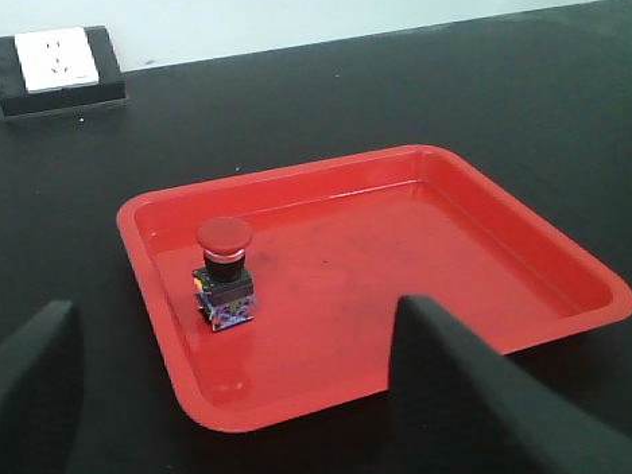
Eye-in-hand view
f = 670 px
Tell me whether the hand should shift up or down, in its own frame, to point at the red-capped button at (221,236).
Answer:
down
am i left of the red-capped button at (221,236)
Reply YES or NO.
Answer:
NO
